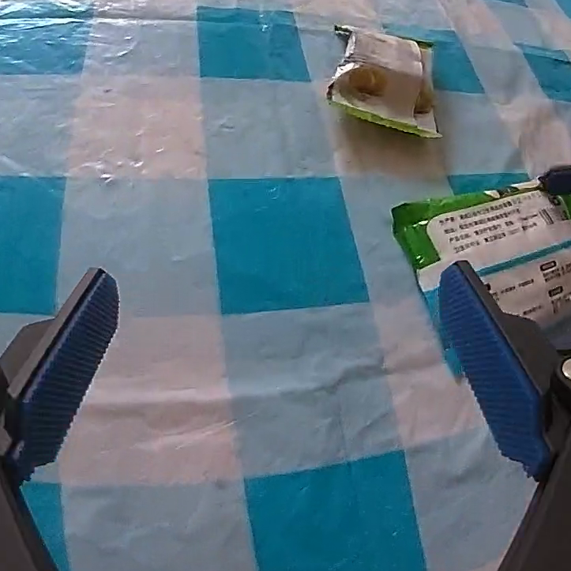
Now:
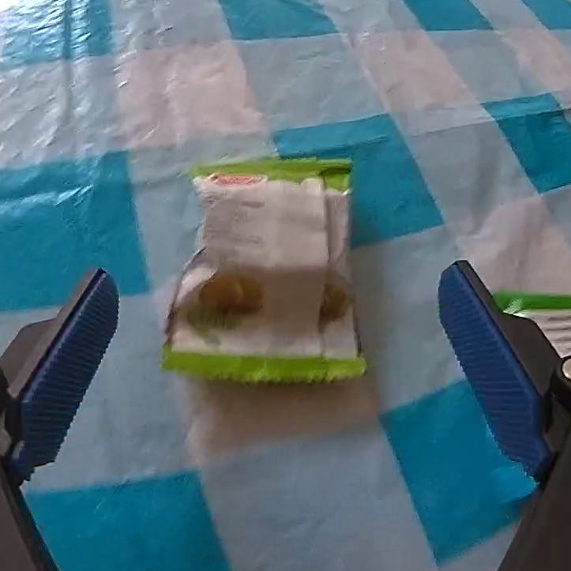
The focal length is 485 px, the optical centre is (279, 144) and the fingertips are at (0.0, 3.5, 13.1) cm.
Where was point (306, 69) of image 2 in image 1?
out of view
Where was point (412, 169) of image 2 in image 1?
[466, 60]
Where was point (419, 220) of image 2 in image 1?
[470, 87]
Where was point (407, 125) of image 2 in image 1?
[465, 39]
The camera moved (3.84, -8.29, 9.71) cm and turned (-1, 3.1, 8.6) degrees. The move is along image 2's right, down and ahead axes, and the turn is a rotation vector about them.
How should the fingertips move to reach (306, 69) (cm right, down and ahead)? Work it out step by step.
Same point in image 1: out of view, so can't triangulate
Estimated depth ≈ 22.0 cm
Right of the camera = (x - centre x) · depth / focal length = (306 - 279) · 22.0 / 485 = 1.2 cm
Down from the camera = (y - centre y) · depth / focal length = (69 - 144) · 22.0 / 485 = -3.4 cm
From the fingertips = (right, down, depth) - fingertips = (1.2, -3.4, 22.0) - (0.0, 3.5, 13.1) = (1.2, -6.9, 8.9) cm
Between the fingers? no
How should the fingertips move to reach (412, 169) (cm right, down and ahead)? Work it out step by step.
Same point in image 1: (466, 60)
Lens distortion: too large to triangulate
Estimated depth ≈ 19.3 cm
Right of the camera ≈ 5.5 cm
Down from the camera ≈ 1.0 cm
From the fingertips = (right, down, depth) - fingertips = (5.5, 1.0, 19.3) - (0.0, 3.5, 13.1) = (5.5, -2.5, 6.2) cm
Between the fingers? no
